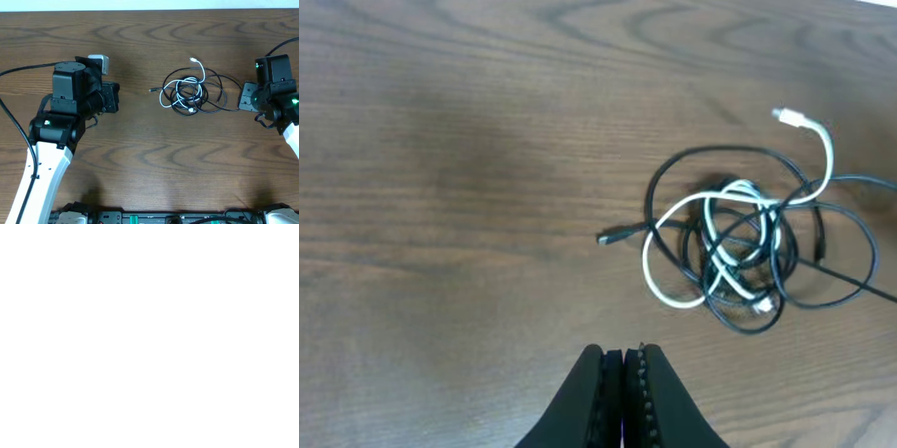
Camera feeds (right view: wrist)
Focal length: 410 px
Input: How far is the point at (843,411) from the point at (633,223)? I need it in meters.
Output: 0.264 meters
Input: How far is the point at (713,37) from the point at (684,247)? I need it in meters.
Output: 0.268 meters
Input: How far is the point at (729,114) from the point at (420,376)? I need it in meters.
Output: 0.380 meters
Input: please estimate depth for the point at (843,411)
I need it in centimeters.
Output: 36.1 centimeters
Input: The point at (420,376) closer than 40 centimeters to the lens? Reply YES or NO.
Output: YES
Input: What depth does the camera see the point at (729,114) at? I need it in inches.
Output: 17.2 inches
